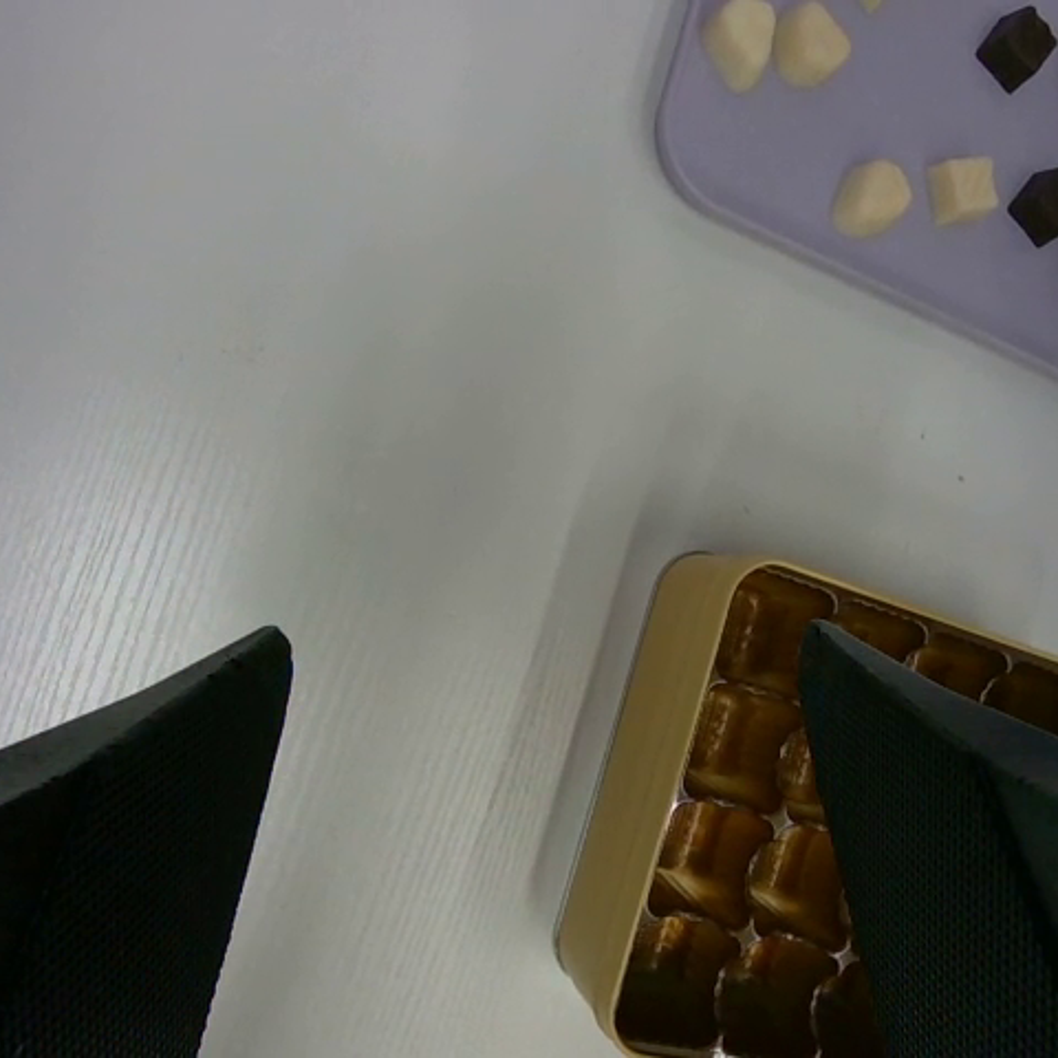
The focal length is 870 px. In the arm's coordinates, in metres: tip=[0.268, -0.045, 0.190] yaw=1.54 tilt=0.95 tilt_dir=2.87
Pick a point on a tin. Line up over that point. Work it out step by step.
Tin: at (677, 752)
Where the gripper would land: (388, 595)
Error right in the image ≈ 0.094 m
Error up in the image ≈ -0.054 m
Image right, in the arm's axes = (cos(yaw), sin(yaw)) = (cos(1.54), sin(1.54)) = (0.031, 1.000)
Image up, in the arm's axes = (-sin(yaw), cos(yaw)) = (-1.000, 0.031)
Move = error right × image right + error up × image up = 0.094 × (0.031, 1.000) + (-0.054) × (-1.000, 0.031) = (0.057, 0.092) m
Target = tip + move = (0.268, -0.045) + (0.057, 0.092) = (0.325, 0.047) m
Distance to move = √(0.057² + 0.092²) = 0.108 m
Lined up before the move (within 0.02 m)? 0.108 ≥ 0.02, so no
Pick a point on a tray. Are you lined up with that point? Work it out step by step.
Tray: at (776, 210)
Where the gripper would land: (388, 595)
Error right in the image ≈ 0.162 m
Error up in the image ≈ 0.161 m
Image right, in the arm's axes = (cos(yaw), sin(yaw)) = (cos(1.54), sin(1.54)) = (0.031, 1.000)
Image up, in the arm's axes = (-sin(yaw), cos(yaw)) = (-1.000, 0.031)
Move = error right × image right + error up × image up = 0.162 × (0.031, 1.000) + 0.161 × (-1.000, 0.031) = (-0.156, 0.167) m
Target = tip + move = (0.268, -0.045) + (-0.156, 0.167) = (0.112, 0.122) m
Distance to move = √((-0.156)² + 0.167²) = 0.229 m
Lined up (within 0.02 m)? 0.229 ≥ 0.02, so no
